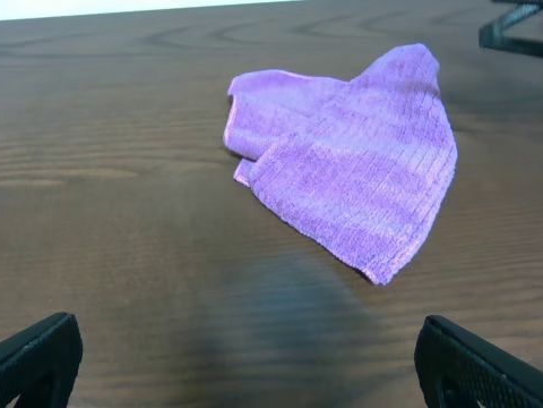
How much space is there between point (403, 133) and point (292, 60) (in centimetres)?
16.7

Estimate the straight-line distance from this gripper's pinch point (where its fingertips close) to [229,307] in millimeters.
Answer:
138

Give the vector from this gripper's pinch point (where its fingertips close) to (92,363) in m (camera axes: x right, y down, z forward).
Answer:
(-0.094, 0.057, 0.106)

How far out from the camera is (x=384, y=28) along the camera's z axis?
1.655 ft

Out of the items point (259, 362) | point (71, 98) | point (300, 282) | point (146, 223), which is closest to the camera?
point (259, 362)

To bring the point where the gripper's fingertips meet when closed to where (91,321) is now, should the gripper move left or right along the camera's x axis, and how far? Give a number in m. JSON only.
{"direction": "left", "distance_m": 0.103}

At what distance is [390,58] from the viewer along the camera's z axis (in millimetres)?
414

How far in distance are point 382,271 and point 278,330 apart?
8.1cm

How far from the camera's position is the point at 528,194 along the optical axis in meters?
0.308

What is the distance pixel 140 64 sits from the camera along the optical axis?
42.1 cm

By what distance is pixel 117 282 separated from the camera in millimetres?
235

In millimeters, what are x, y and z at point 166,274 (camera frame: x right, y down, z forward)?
(-70, 47, 241)

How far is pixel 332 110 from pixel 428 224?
15.0cm

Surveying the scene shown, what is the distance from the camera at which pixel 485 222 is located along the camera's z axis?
0.940 ft

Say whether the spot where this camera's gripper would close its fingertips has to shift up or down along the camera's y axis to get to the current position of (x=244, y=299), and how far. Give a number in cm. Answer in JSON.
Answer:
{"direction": "down", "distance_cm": 2.7}

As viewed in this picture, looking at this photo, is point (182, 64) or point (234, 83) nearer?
point (234, 83)

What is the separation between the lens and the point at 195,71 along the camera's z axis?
0.414 m

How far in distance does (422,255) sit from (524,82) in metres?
0.294

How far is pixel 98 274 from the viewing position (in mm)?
238

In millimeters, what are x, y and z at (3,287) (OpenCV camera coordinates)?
(-176, 55, 227)

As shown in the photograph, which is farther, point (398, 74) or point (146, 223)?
point (398, 74)

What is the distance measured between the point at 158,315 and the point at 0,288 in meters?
0.109

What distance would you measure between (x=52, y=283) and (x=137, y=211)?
0.076 m

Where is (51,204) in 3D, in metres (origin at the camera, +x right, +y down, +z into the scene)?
(-0.173, 0.000, 0.275)

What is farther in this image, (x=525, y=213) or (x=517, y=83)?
(x=517, y=83)

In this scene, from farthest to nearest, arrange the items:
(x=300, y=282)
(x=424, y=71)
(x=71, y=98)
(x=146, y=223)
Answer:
(x=424, y=71)
(x=71, y=98)
(x=146, y=223)
(x=300, y=282)

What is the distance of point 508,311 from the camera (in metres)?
0.239
